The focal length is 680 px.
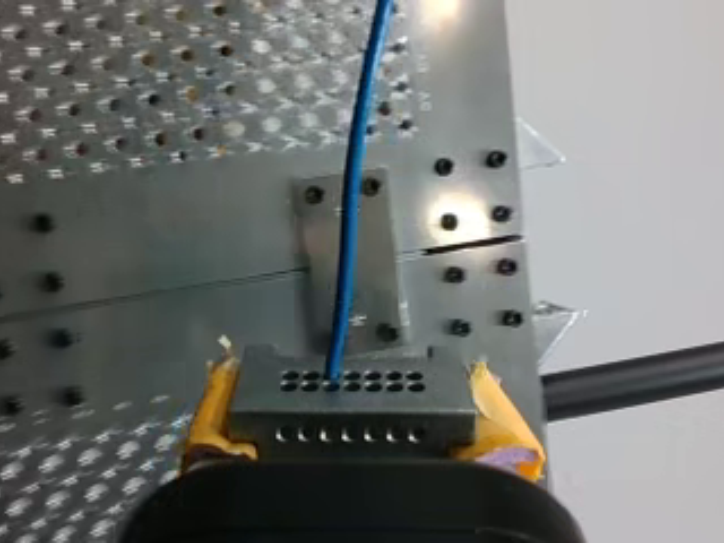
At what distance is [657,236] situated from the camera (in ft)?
1.40

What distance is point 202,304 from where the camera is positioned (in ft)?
1.19

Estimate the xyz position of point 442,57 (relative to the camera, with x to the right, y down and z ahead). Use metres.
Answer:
(0.043, -0.115, 0.372)

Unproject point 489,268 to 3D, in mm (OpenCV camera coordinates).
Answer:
(72, -2, 385)

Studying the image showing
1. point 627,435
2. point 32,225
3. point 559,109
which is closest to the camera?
point 32,225

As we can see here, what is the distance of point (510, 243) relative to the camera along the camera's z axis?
386 mm

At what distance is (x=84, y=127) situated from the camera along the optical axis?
347 millimetres

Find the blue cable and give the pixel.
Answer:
(351,170)

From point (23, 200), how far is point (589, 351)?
0.34 m

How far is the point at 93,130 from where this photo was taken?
1.142 feet

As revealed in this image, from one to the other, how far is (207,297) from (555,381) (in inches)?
8.86

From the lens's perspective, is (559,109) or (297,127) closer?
(297,127)

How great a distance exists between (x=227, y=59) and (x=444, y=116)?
0.390ft

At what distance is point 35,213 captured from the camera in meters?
0.34

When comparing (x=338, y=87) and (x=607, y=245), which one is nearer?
(x=338, y=87)

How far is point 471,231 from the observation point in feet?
1.25

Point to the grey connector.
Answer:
(347,410)

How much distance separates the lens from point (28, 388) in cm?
35.0

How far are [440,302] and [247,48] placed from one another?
0.557 feet
